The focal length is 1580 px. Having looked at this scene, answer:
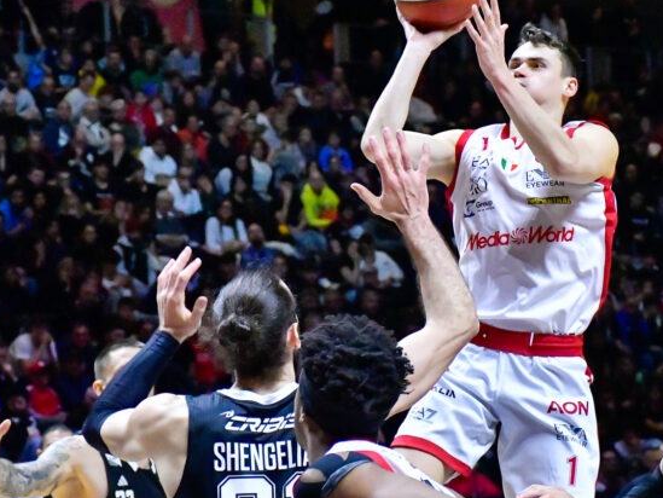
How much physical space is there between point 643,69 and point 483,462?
9.47m

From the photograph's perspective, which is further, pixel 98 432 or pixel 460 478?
pixel 460 478

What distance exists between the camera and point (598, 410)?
14.7m

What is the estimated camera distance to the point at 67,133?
15.3 meters

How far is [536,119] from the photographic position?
17.6 ft

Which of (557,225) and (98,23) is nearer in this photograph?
(557,225)

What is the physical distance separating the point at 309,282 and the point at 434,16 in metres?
9.22

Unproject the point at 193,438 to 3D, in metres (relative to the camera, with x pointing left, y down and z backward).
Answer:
(0.39, 0.54, -4.46)

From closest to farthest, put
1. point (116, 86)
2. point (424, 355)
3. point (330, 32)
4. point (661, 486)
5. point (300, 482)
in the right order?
point (300, 482) < point (424, 355) < point (661, 486) < point (116, 86) < point (330, 32)

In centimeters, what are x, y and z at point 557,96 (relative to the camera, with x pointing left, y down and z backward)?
(-84, -57, -587)

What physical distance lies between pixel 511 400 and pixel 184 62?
1252 cm

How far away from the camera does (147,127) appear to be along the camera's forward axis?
53.1ft

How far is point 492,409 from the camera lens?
226 inches

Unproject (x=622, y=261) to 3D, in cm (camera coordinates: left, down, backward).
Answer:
(-324, 14, -1757)

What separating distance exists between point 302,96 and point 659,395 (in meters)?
5.70

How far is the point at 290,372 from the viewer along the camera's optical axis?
4.57m

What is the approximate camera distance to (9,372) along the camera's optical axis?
479 inches

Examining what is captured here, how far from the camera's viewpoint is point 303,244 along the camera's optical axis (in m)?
15.6

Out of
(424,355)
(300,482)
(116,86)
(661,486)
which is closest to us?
(300,482)

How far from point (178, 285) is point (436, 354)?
2.67 feet

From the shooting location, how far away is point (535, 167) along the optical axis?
578 cm

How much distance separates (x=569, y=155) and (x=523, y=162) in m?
0.36

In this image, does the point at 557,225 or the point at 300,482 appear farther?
the point at 557,225
